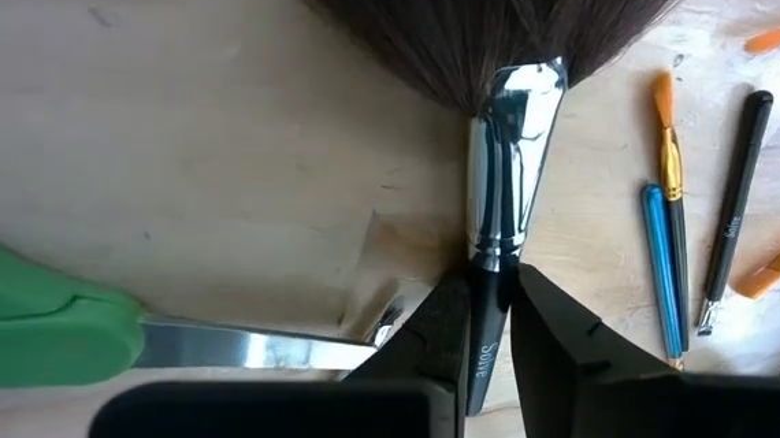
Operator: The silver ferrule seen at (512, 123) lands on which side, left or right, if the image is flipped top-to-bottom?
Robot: right
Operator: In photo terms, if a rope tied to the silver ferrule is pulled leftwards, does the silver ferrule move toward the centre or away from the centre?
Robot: toward the centre
